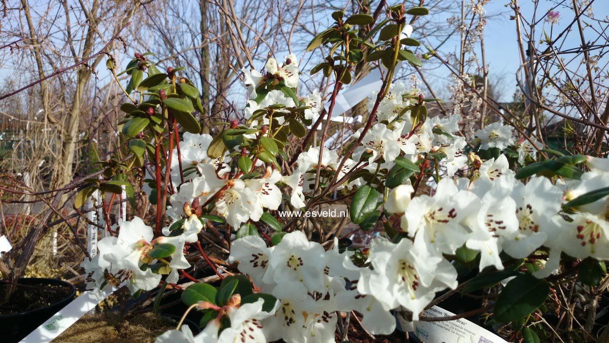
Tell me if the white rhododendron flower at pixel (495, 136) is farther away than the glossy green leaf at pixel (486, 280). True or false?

true

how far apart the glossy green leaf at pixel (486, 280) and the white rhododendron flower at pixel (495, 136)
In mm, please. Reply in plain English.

Best guess: 361mm.

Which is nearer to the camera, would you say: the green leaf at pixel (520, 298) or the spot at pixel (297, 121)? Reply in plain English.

I'd say the green leaf at pixel (520, 298).

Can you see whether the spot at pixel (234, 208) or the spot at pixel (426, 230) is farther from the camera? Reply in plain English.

Farther: the spot at pixel (234, 208)

